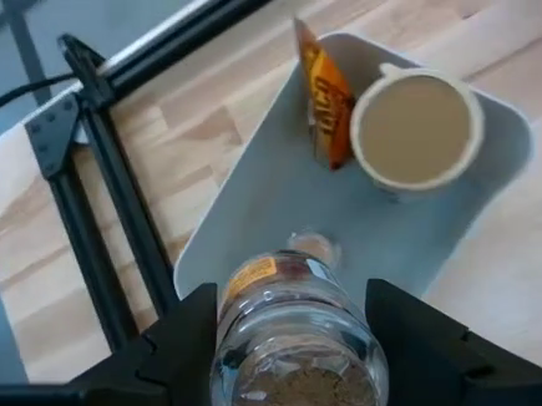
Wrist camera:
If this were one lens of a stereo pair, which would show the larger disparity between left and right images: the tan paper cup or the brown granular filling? the brown granular filling
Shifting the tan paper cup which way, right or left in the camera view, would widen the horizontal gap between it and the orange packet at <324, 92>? right
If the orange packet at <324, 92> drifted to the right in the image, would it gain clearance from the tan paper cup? no
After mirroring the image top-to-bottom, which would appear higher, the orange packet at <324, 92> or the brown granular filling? the brown granular filling
